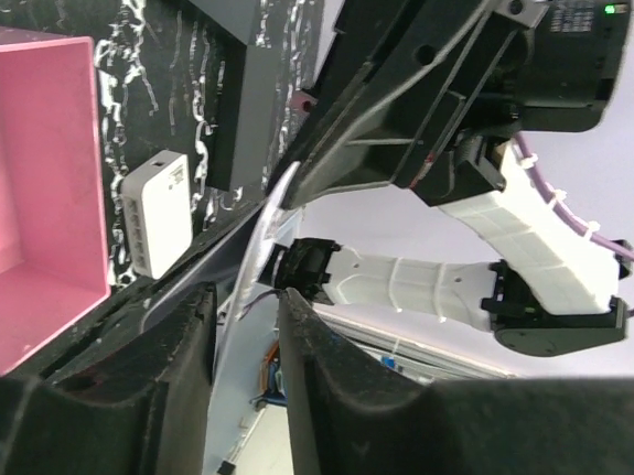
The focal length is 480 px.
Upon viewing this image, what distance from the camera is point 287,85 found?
69.6 centimetres

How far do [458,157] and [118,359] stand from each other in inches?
11.31

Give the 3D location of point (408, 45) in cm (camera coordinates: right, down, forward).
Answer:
(3.6, -7.6, 19.4)

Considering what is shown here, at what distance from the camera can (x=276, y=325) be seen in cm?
99.5

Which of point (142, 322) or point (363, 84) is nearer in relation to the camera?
point (363, 84)

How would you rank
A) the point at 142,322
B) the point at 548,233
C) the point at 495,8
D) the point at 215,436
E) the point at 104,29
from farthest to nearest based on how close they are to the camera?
the point at 215,436 → the point at 142,322 → the point at 548,233 → the point at 104,29 → the point at 495,8

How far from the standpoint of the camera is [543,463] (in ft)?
0.10

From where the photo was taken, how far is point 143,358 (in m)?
0.08

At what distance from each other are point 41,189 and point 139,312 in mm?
231

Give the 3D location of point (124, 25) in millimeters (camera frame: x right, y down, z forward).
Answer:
(-140, -155, 329)

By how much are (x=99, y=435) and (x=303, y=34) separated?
73.0 centimetres

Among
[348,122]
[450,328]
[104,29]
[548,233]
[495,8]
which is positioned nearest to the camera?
[348,122]

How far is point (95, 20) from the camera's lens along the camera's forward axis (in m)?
0.30

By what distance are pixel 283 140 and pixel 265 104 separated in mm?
185

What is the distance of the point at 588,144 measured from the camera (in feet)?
2.46

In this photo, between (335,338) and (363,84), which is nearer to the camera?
(335,338)

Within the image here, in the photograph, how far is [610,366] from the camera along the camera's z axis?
87.1 cm

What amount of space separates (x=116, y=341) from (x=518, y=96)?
38.2cm

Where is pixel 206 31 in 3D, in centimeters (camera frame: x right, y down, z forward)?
(-10.5, -19.7, 44.2)

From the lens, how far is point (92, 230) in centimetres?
25.6

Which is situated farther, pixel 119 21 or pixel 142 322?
pixel 142 322

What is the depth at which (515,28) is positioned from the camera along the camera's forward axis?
213 millimetres

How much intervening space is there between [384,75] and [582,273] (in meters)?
0.32
